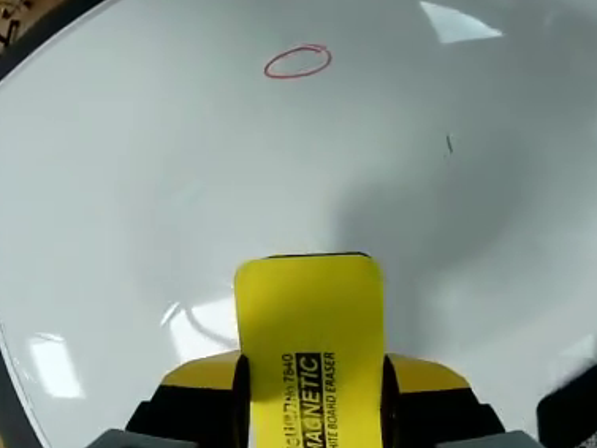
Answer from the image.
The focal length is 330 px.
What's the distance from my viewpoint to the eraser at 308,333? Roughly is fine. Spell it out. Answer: Ten centimetres
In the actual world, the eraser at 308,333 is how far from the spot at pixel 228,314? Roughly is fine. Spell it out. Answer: Eleven centimetres
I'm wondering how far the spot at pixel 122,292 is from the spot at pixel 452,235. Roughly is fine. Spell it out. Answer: Twenty-two centimetres
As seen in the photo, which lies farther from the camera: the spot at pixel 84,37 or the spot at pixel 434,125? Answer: The spot at pixel 84,37
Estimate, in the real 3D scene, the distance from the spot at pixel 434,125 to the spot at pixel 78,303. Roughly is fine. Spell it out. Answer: Twenty-nine centimetres
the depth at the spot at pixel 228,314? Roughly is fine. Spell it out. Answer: Twenty centimetres
